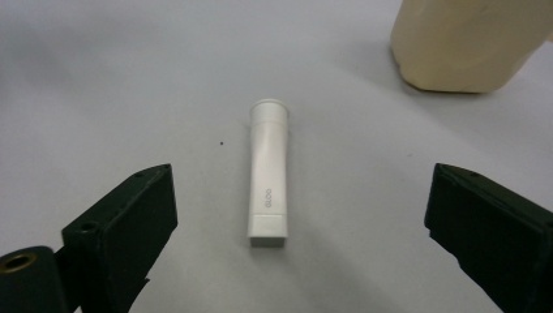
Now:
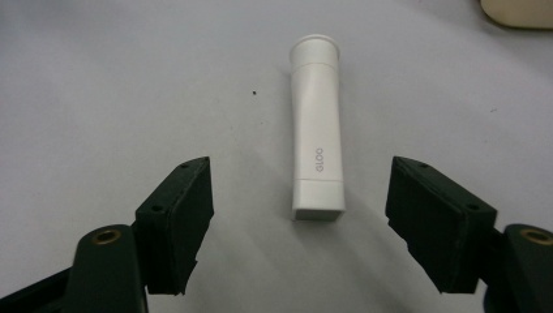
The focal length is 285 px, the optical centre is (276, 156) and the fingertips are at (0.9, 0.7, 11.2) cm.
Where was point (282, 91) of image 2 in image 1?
[244, 142]
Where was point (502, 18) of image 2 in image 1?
[416, 83]
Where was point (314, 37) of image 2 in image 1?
[268, 101]
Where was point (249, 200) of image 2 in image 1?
[215, 232]
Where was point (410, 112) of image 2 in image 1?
[346, 158]
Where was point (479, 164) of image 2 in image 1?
[397, 198]
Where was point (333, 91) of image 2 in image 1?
[281, 144]
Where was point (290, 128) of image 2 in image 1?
[250, 172]
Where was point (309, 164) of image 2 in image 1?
[260, 201]
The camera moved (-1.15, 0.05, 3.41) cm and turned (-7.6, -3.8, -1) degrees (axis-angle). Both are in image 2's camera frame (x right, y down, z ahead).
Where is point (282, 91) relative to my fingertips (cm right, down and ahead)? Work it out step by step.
In image 1: (244, 142)
Lens distortion: small
Without the rotation = (244, 142) rotated by (7.6, 3.8, 1) degrees = (263, 103)
Disparity in x = 263 - 282 = -19 px
Pixels from centre = 263 - 276 = -13 px
Depth = (focal length · move right - pixels from centre · move ahead) / disparity = (285 · (-1.15) - (-13) · 3.41) / (-19) = (-327.75 - (-44.33)) / (-19) = -283.42 / (-19) = 14.9 cm
Right of the camera = (x - centre x) · depth / focal length = (282 - 276) · 14.9 / 285 = 0.3 cm
Down from the camera = (y - centre y) · depth / focal length = (91 - 156) · 14.9 / 285 = -3.4 cm
Offset = (right, down, depth) - fingertips = (0.3, -3.4, 14.9) - (0.9, 0.7, 11.2) = (-0.6, -4.1, 3.7) cm
Would the fingertips close on that exact spot? no
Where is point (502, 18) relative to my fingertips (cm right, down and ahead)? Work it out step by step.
In image 1: (416, 83)
Lens distortion: small
Without the rotation = (416, 83) rotated by (7.6, 3.8, 1) degrees = (449, 40)
Disparity in x = 449 - 502 = -53 px
Pixels from centre = 449 - 276 = 173 px
Depth = (focal length · move right - pixels from centre · move ahead) / disparity = (285 · (-1.15) - 173 · 3.41) / (-53) = (-327.75 - 589.93) / (-53) = -917.68 / (-53) = 17.3 cm
Right of the camera ≈ 13.9 cm
Down from the camera ≈ -8.4 cm
Offset = (right, down, depth) - fingertips = (13.9, -8.4, 17.3) - (0.9, 0.7, 11.2) = (13.0, -9.1, 6.1) cm
Would the fingertips close on that exact spot? no
